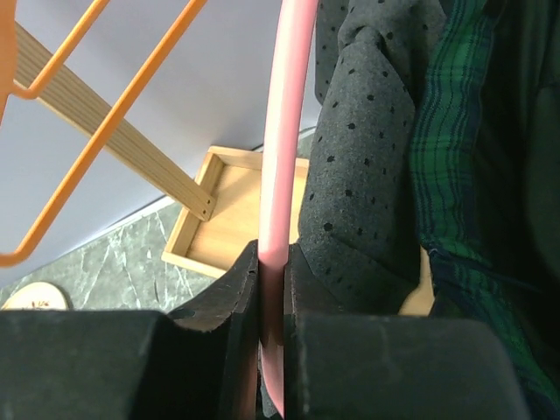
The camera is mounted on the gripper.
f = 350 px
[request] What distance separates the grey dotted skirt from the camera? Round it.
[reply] 20 centimetres
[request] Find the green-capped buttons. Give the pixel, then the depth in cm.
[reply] I can't find the green-capped buttons in this picture.
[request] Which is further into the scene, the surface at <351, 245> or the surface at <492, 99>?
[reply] The surface at <492, 99>
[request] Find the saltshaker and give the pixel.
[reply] I can't find the saltshaker in this picture.
